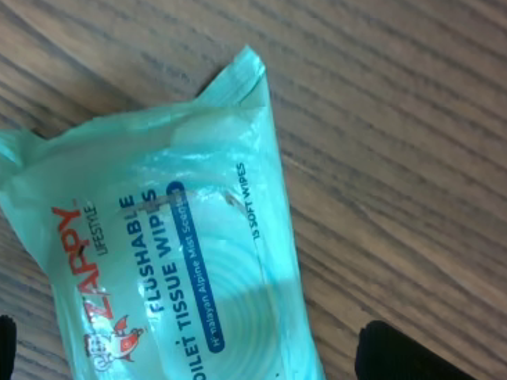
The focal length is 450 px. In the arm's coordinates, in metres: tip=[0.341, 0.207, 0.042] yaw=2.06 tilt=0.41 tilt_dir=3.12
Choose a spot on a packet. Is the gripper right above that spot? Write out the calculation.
Packet: at (141, 199)
Going straight down, the gripper lands at: (169, 302)
Error right in the picture ~ -0.007 m
Error up in the picture ~ 0.027 m
Picture right, in the arm's axes = (cos(yaw), sin(yaw)) = (cos(2.06), sin(2.06)) = (-0.470, 0.883)
Picture up, in the arm's axes = (-sin(yaw), cos(yaw)) = (-0.883, -0.470)
Move = error right * picture right + error up * picture up = -0.007 * (-0.470, 0.883) + 0.027 * (-0.883, -0.470) = (-0.021, -0.019) m
Goal = tip + move = (0.341, 0.207) + (-0.021, -0.019) = (0.320, 0.188) m
Length of the move = sqrt((-0.021)**2 + (-0.019)**2) = 0.028 m
Lined up (within 0.02 m)? 0.028 >= 0.02, so no
